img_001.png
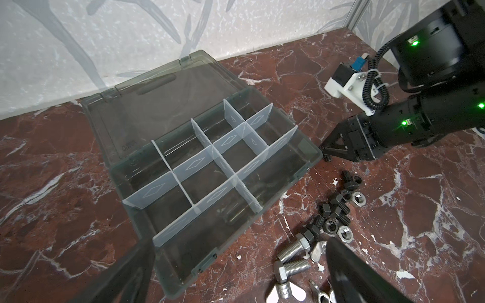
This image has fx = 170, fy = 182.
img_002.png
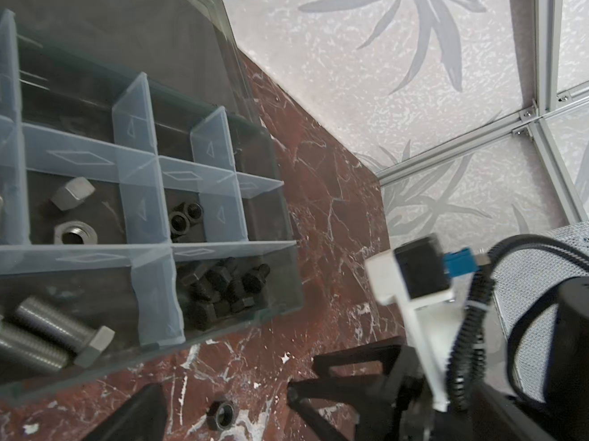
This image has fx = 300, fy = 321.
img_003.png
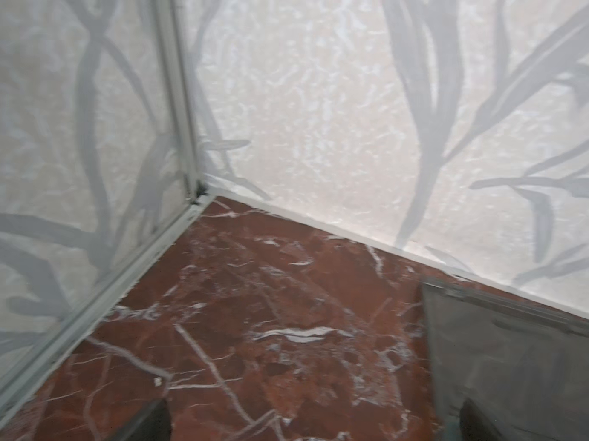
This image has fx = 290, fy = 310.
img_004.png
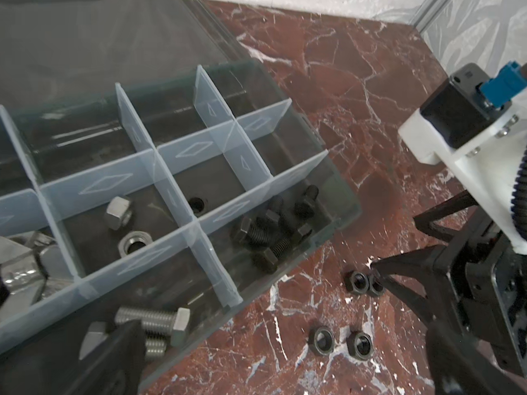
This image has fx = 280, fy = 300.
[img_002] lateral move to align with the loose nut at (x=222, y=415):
84 mm left
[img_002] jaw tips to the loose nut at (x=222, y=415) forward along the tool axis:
108 mm
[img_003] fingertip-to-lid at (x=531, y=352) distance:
419 mm
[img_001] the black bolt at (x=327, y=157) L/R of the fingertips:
right
